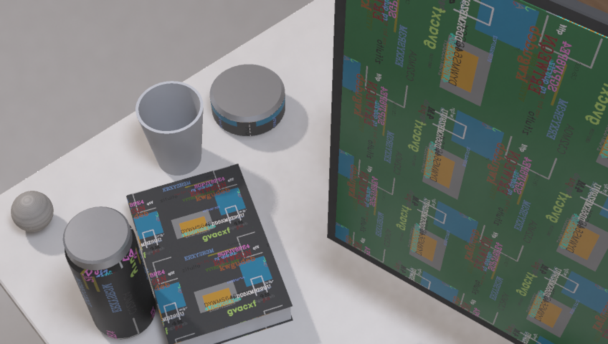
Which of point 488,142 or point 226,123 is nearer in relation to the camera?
point 488,142

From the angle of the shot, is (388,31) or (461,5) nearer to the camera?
(461,5)

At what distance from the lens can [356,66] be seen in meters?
0.630

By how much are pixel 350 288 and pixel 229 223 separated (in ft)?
0.457

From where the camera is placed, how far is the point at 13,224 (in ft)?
3.151

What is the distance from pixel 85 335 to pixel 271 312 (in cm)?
18.5

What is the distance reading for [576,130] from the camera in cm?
55.0

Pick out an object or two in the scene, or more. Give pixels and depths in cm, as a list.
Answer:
- cup [171,115]: 99.0 cm
- can [247,99]: 101.2 cm

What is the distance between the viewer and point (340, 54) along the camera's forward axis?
2.076ft

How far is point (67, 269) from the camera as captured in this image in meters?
0.929

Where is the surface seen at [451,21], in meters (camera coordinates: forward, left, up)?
(0.546, -0.089, 0.090)

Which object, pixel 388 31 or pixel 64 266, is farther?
pixel 64 266

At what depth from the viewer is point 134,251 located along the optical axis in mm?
789

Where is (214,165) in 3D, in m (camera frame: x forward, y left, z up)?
(1.003, 0.099, 0.007)

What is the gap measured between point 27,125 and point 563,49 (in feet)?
5.547

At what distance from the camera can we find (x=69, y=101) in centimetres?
205.9

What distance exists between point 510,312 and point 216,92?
43.3cm

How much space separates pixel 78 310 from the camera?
0.902 metres
